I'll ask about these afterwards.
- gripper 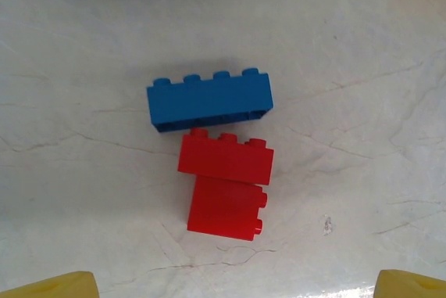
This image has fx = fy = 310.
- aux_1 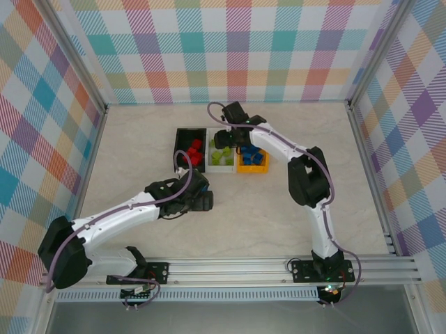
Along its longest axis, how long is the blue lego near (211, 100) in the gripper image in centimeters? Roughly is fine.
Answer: 6
